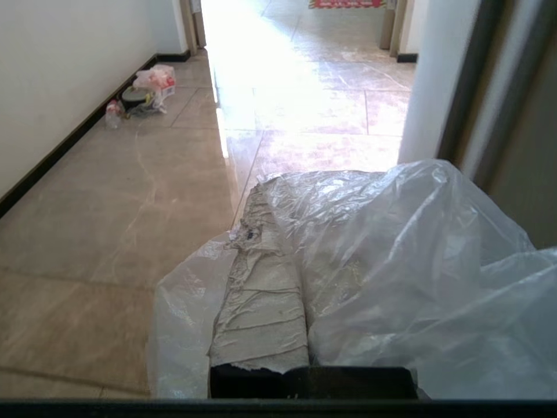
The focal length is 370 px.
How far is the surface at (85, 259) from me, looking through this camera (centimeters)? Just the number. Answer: 101.0
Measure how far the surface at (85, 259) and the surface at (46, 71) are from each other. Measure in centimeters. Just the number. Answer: 77.9
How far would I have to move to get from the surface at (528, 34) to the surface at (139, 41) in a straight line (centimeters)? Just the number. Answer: 207.8
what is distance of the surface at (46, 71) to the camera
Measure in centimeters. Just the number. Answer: 132.1
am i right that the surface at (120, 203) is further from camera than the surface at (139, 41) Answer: Nope.
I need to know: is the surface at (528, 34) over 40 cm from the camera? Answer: Nope.
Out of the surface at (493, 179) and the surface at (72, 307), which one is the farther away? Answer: surface at (72, 307)
